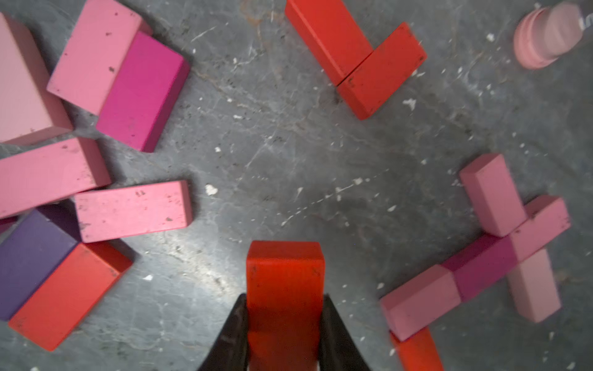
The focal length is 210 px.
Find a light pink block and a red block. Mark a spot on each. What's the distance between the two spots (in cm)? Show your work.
Light pink block: pixel (128, 211), depth ≈ 12.4 cm
Red block: pixel (367, 88), depth ≈ 14.6 cm
Difference across the image ≈ 17.1 cm
Depth difference = 14.6 − 12.4 = 2.2 cm
Straight-line distance = √(difference across the image² + depth difference²) = √(17.1² + 2.2²) = 17.2 cm
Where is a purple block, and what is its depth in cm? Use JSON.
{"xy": [44, 238], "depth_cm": 11.8}
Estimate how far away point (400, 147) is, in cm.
16.9
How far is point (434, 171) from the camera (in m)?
0.175
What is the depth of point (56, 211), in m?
0.124
